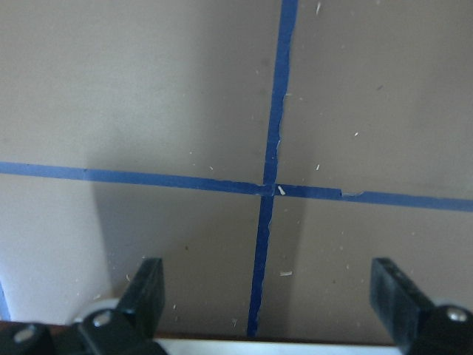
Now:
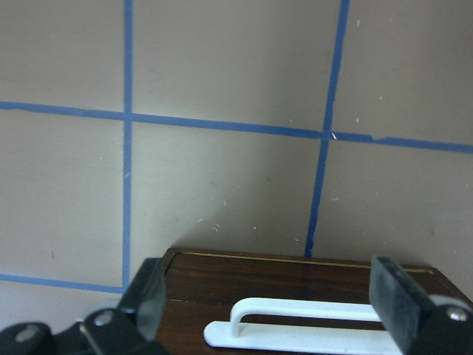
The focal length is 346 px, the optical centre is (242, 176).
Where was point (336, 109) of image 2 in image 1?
[284, 152]
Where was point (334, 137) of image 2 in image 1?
[281, 193]
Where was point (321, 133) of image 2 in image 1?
[262, 186]
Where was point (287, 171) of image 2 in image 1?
[214, 239]
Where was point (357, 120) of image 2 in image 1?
[317, 167]
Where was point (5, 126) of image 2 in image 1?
out of view
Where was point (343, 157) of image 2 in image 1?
[296, 219]
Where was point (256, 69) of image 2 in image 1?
[147, 89]
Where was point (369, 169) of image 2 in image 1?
[337, 236]
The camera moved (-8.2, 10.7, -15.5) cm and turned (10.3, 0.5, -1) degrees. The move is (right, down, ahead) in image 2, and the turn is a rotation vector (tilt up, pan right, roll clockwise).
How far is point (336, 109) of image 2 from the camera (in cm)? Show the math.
Match in image 1: (284, 152)
Lens distortion: small
Without the rotation = (284, 152) rotated by (-10.3, -0.5, 1) degrees = (281, 215)
Parallax in y = 215 - 109 = 106 px
Pixels from centre = 215 - 176 = 39 px
Depth = (focal length * move down - pixels from centre * move ahead) / parallax = (346 * 10.7 - 39 * (-15.5)) / 106 = (3702.2 - (-604.5)) / 106 = 4306.7 / 106 = 40.6 cm
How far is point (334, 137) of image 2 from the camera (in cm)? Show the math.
Match in image 1: (281, 193)
Lens distortion: small
Without the rotation = (281, 193) rotated by (-10.3, -0.5, 1) degrees = (278, 257)
Parallax in y = 257 - 137 = 120 px
Pixels from centre = 257 - 176 = 81 px
Depth = (focal length * move down - pixels from centre * move ahead) / parallax = (346 * 10.7 - 81 * (-15.5)) / 120 = (3702.2 - (-1255.5)) / 120 = 4957.7 / 120 = 41.3 cm
